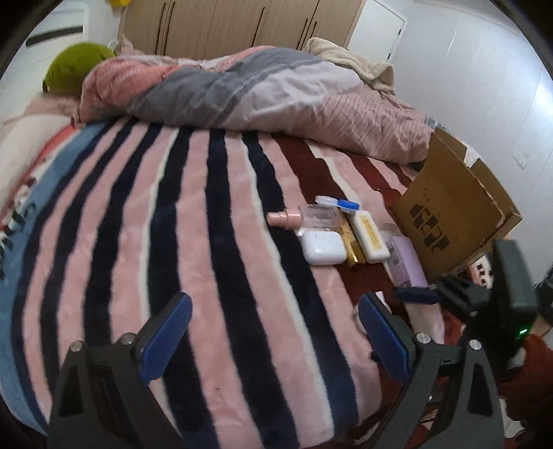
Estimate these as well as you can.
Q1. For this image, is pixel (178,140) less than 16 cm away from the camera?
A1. no

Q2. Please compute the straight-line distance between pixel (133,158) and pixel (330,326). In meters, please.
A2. 0.367

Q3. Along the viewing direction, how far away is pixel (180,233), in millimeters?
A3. 213

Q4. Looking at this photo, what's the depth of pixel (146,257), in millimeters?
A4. 184

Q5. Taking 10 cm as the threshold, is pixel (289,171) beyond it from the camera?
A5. yes

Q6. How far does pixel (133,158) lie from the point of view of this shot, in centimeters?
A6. 27.2

